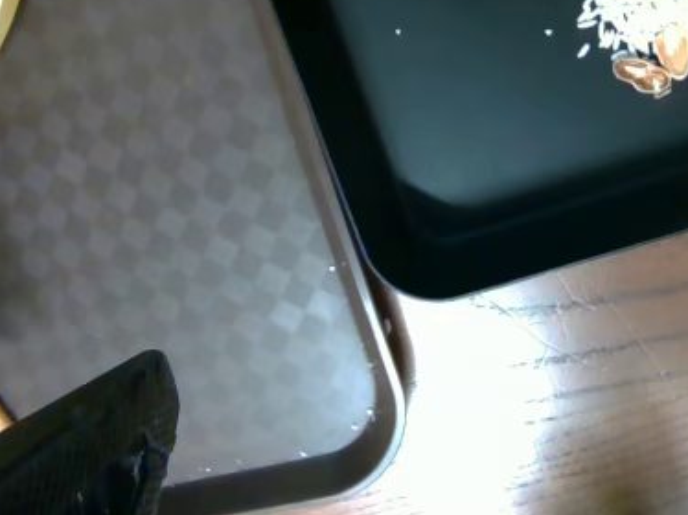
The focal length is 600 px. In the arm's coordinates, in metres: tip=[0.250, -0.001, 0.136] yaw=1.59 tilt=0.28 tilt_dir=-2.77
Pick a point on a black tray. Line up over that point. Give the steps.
Black tray: at (519, 168)
Going straight down, the gripper lands at: (472, 211)
Gap right in the picture ≈ 0.018 m
Gap up in the picture ≈ 0.019 m
Picture right, in the arm's axes = (cos(yaw), sin(yaw)) = (cos(1.59), sin(1.59)) = (-0.019, 1.000)
Picture up, in the arm's axes = (-sin(yaw), cos(yaw)) = (-1.000, -0.019)
Move = gap right * picture right + gap up * picture up = 0.018 * (-0.019, 1.000) + 0.019 * (-1.000, -0.019) = (-0.019, 0.018) m
New position = tip + move = (0.250, -0.001) + (-0.019, 0.018) = (0.231, 0.017) m
Length of the move = sqrt((-0.019)^2 + 0.018^2) = 0.026 m
Already lined up (within 0.02 m)? 0.026 >= 0.02, so no
